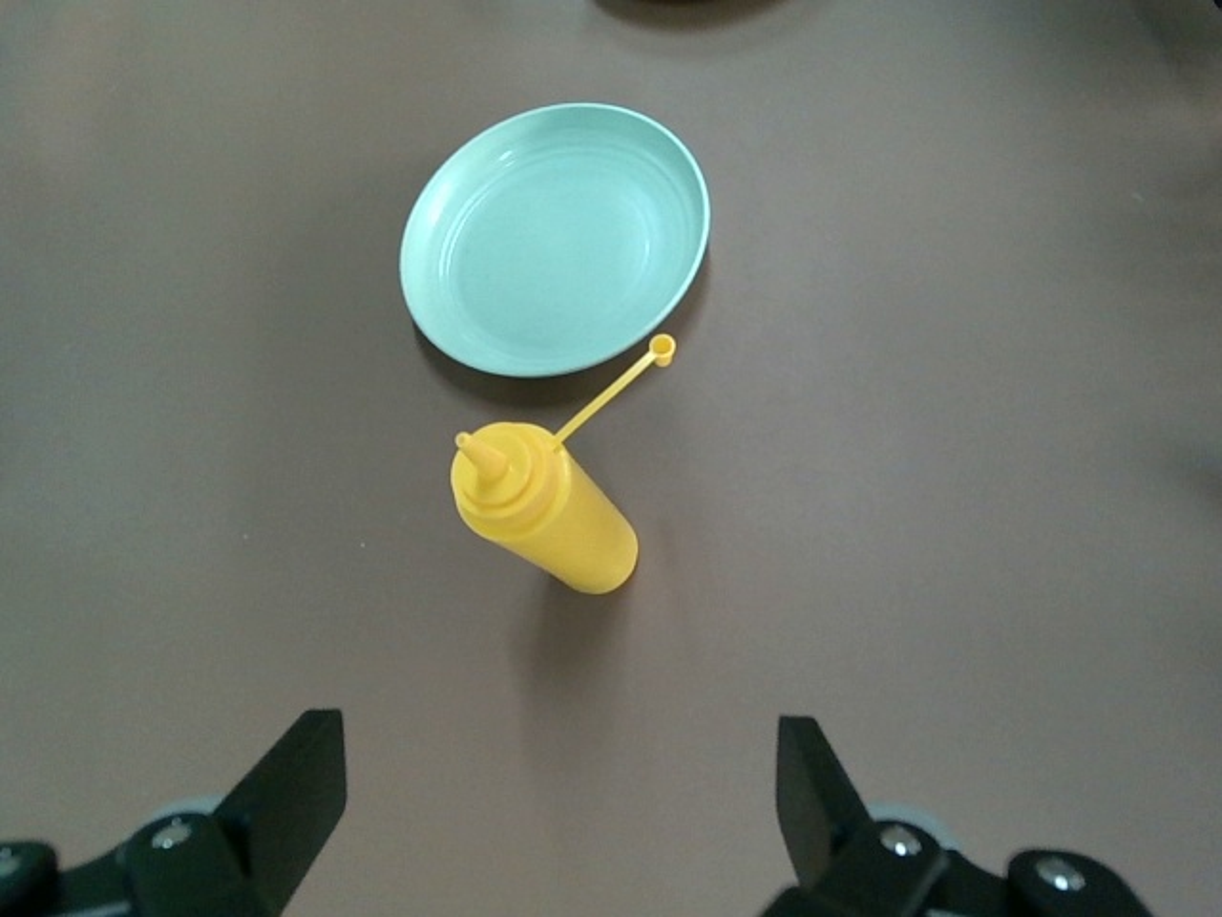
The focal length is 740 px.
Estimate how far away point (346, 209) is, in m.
0.533
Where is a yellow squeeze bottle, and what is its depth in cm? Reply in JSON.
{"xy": [524, 495], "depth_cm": 26.6}
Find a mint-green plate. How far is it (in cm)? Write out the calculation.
Position in the image: (558, 237)
Edge pixels: (411, 312), (698, 168)
Size in pixels = √((698 − 411)² + (312 − 168)²) = 321 px
Physical size ≈ 19.7 cm
Depth = focal length × physical size / size in pixels = 740 × 19.7 / 321 = 45.4 cm
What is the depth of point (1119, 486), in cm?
36.3
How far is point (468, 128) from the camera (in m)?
0.534
